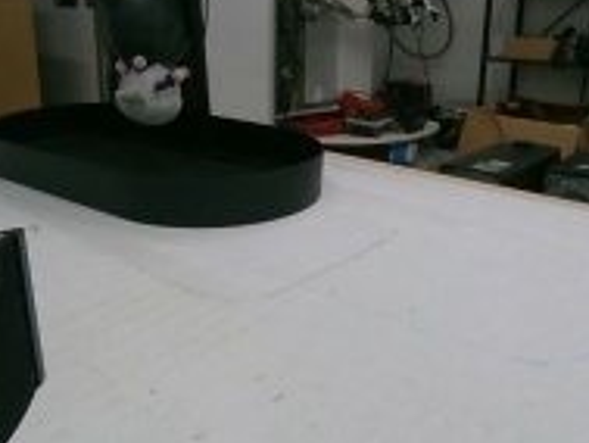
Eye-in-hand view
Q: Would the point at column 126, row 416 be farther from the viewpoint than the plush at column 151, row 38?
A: no
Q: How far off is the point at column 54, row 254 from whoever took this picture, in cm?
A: approx. 35.6 cm
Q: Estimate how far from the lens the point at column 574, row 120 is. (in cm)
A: approx. 263.4 cm
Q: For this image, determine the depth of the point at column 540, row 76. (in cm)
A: approx. 315.3 cm
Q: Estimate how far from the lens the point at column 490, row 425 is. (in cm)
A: approx. 22.0 cm
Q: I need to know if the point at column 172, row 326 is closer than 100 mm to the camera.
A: no
